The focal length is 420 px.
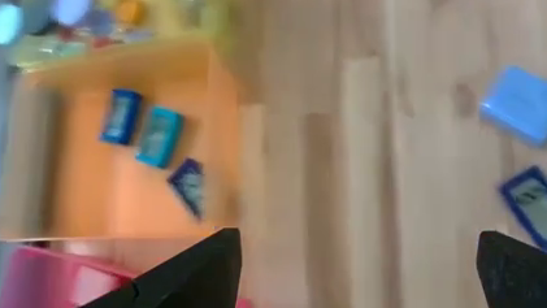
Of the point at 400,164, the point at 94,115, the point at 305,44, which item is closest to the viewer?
the point at 400,164

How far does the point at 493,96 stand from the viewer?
0.326 m

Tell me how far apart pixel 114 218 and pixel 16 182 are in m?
0.116

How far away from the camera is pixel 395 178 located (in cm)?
36.9

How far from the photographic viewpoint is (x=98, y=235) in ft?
1.608

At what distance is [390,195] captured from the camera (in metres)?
0.367

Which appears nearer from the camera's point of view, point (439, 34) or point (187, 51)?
point (439, 34)

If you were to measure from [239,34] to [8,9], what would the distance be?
240 mm

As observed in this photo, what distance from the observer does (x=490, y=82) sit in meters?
0.355

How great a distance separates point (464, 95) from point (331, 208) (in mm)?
156

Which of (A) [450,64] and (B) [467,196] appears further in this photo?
(A) [450,64]

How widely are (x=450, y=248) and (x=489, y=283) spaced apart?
0.863 feet

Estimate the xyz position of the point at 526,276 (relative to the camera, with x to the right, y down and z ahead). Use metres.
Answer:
(0.051, 0.025, 0.078)

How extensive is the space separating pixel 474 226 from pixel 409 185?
6.5cm

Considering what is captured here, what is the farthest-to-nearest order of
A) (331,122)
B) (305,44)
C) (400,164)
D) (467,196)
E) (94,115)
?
(94,115), (305,44), (331,122), (400,164), (467,196)

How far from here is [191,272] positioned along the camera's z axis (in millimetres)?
80

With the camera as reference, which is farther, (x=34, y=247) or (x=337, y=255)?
(x=34, y=247)

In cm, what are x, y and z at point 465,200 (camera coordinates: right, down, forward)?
(16.3, 3.9, 33.9)

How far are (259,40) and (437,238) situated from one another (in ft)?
0.906

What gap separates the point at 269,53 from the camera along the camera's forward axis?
0.457 metres

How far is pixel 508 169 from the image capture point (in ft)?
1.085

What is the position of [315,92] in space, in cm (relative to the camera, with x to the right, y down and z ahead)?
(4.2, -6.0, 42.3)

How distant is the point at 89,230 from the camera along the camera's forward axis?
0.496 m
